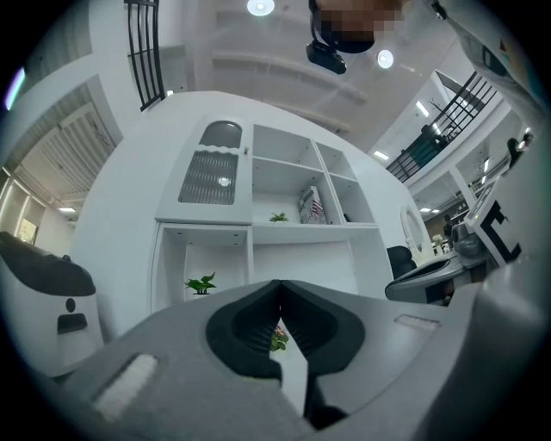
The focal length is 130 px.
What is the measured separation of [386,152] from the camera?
355.7 centimetres

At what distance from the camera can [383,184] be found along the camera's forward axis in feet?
4.439

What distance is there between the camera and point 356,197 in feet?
2.454

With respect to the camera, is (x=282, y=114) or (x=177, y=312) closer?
(x=177, y=312)

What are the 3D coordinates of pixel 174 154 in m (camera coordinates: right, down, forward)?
(-0.707, -0.444, 0.699)

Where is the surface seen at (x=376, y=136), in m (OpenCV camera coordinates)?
(3.509, -2.929, 3.464)

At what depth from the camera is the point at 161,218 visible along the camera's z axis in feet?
0.993

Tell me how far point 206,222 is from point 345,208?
840 mm

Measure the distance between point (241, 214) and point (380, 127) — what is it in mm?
5571

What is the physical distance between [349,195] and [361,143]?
5096mm

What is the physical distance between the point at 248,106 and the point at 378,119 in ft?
15.082

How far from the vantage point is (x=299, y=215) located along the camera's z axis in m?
0.773

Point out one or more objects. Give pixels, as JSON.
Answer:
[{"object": "flowers", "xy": [277, 338]}]

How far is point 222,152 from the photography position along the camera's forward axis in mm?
470

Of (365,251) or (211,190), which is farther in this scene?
(365,251)

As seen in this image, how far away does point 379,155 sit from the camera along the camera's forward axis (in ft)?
12.483

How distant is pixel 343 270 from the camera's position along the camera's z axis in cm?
72.4
